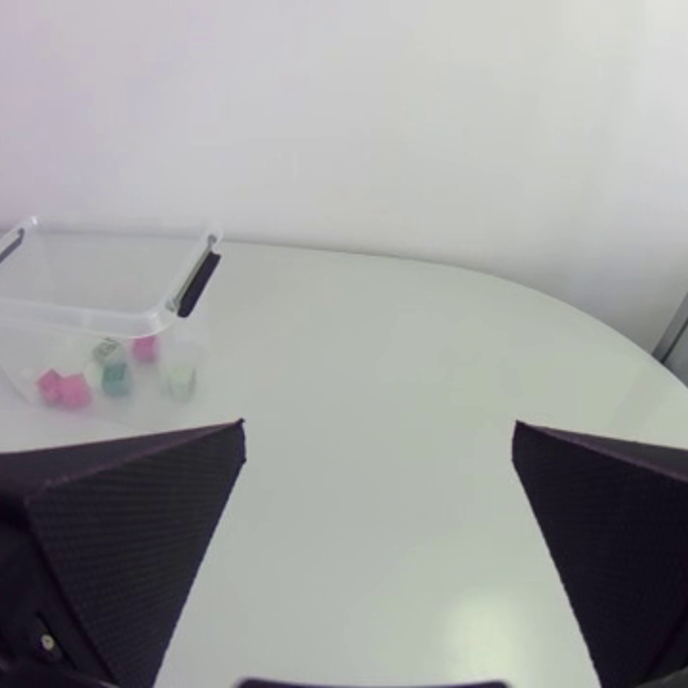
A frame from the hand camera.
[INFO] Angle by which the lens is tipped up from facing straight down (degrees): 49
